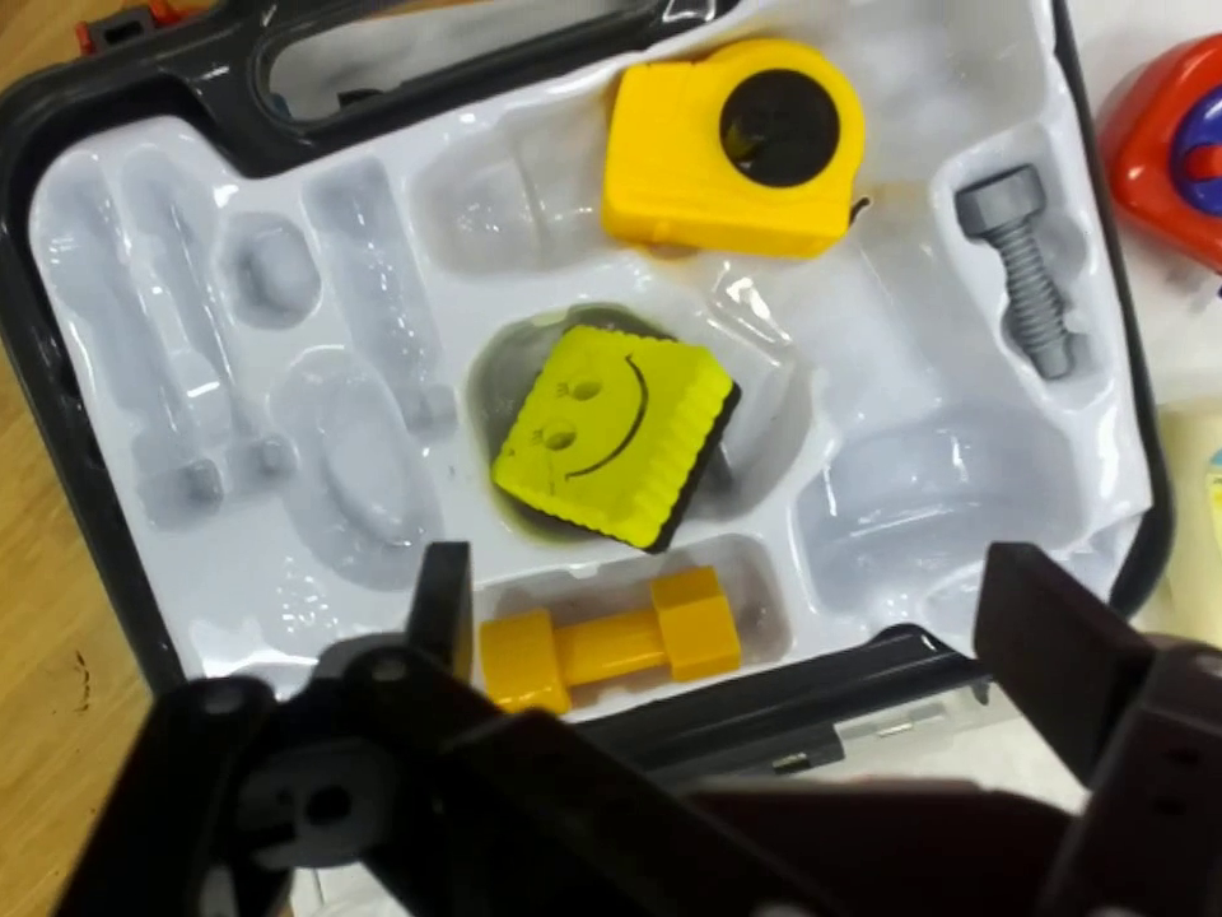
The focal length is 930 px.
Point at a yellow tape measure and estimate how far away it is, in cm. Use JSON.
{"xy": [738, 147], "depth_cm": 22.5}
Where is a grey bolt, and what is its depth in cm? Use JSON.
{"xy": [1025, 271], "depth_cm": 23.1}
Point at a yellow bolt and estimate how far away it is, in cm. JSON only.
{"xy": [612, 647], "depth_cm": 24.7}
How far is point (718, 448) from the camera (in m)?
0.251
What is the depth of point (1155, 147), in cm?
25.1
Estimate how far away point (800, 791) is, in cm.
9.7
